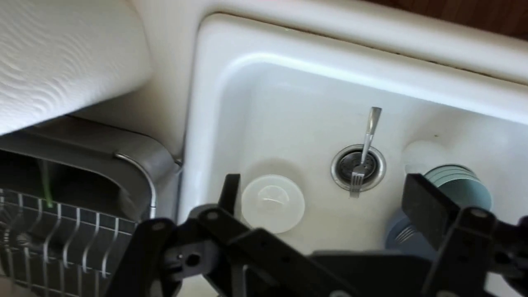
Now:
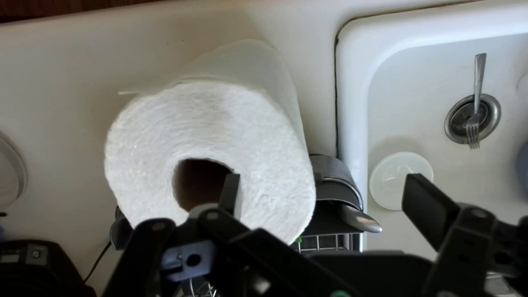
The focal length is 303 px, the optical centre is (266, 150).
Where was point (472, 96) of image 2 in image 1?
[361, 146]
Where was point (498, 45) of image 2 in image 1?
[395, 105]
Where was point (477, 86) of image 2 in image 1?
[367, 137]
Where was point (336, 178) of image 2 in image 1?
[131, 159]
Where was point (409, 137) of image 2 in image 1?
[294, 164]
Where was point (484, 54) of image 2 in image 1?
[380, 109]
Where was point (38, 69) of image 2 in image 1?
out of view
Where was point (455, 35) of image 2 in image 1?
[311, 65]
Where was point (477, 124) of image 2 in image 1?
[362, 175]
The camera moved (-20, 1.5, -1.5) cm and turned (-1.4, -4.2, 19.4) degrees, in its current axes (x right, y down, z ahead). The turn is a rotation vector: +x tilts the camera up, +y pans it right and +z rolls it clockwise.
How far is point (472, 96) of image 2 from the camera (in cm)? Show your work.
Match in image 1: (361, 146)
Lens distortion: small
Without the rotation = (361, 146) rotated by (1.4, 4.2, -19.4) degrees = (378, 103)
Parallax in x = 378 − 472 = -94 px
Pixels from centre = 378 − 266 = 112 px
Depth = (focal length × move right − pixels from centre × move ahead) ÷ parallax = (303 × (-20) − 112 × (-1.5)) ÷ (-94) = (-6060 − (-168)) ÷ (-94) = -5892 ÷ (-94) = 62.7 cm
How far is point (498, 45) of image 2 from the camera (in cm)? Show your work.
Match in image 1: (395, 105)
Lens distortion: small
Without the rotation = (395, 105) rotated by (1.4, 4.2, -19.4) degrees = (398, 50)
Parallax in x = 398 − 498 = -100 px
Pixels from centre = 398 − 266 = 132 px
Depth = (focal length × move right − pixels from centre × move ahead) ÷ parallax = (303 × (-20) − 132 × (-1.5)) ÷ (-100) = (-6060 − (-198)) ÷ (-100) = -5862 ÷ (-100) = 58.6 cm
